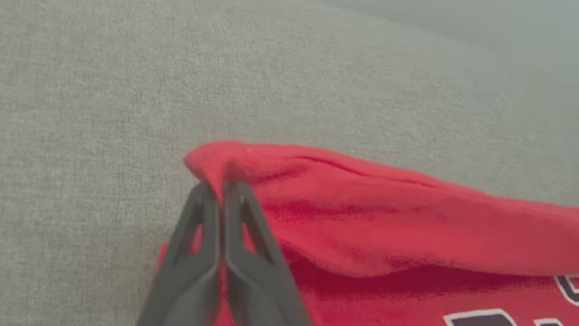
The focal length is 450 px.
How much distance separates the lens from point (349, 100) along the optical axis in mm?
285

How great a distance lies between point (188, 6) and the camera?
0.28 metres

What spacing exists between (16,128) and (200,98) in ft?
0.29

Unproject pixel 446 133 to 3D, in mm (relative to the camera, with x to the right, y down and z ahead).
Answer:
(101, -19, 307)

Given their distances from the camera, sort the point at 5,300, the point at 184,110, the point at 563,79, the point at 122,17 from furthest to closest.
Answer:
the point at 563,79
the point at 122,17
the point at 184,110
the point at 5,300

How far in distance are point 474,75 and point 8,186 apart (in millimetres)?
356

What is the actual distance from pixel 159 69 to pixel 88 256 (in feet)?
0.37

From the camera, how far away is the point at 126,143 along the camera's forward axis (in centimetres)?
19.2

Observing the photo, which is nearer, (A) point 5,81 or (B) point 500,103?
(A) point 5,81

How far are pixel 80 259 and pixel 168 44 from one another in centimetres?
13.9

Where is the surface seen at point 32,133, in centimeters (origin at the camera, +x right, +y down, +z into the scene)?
(-10.6, -1.2, 17.5)

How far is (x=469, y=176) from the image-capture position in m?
0.29

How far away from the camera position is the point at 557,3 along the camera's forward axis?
2.521 ft

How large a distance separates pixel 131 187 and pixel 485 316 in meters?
0.17

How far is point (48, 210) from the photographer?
6.27 inches

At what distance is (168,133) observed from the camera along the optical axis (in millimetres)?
206

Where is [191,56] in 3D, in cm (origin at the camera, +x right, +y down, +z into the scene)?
(-5.4, -5.9, 24.8)

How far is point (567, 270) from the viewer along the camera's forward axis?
235 mm

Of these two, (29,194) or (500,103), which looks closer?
(29,194)

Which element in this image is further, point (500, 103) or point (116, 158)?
point (500, 103)

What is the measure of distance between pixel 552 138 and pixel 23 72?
14.62 inches

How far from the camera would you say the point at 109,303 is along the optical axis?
5.90 inches

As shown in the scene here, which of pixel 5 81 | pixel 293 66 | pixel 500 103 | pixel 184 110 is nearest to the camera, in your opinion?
pixel 5 81
